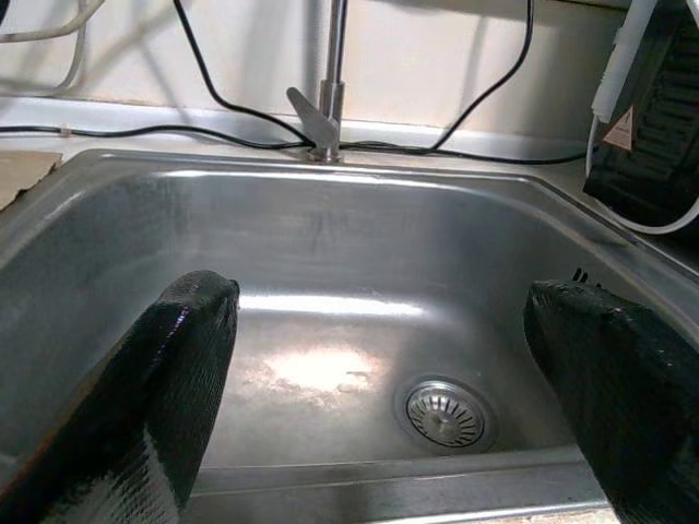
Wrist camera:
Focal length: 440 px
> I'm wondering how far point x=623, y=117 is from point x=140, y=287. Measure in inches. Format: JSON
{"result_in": 21.2}
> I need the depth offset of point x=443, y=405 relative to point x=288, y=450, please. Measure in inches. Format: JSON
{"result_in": 3.0}
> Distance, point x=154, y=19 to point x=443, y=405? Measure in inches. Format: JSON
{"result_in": 20.9}
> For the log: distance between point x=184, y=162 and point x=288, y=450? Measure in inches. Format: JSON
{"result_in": 12.3}
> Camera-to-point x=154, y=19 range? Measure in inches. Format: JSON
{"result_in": 18.9}
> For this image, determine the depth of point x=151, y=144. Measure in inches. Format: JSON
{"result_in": 19.9}
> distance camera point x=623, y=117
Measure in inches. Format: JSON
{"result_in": 18.0}
